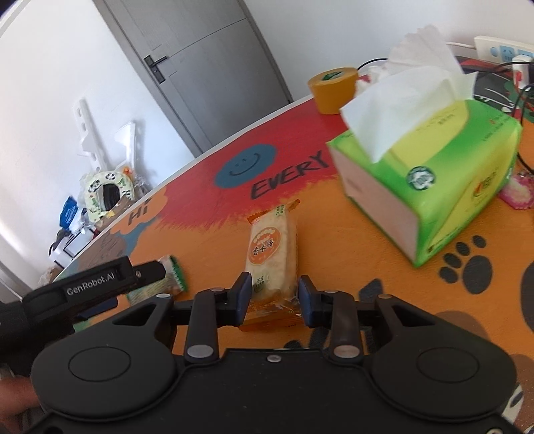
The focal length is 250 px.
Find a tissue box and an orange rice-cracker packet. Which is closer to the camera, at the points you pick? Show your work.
Tissue box: at (438, 177), depth ≈ 10.6 cm
Orange rice-cracker packet: at (271, 255), depth ≈ 14.6 cm
Compare the depths: 10.6 < 14.6
Closer to the camera: tissue box
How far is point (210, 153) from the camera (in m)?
0.424
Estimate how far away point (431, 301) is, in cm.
12.2
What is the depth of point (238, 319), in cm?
9.6
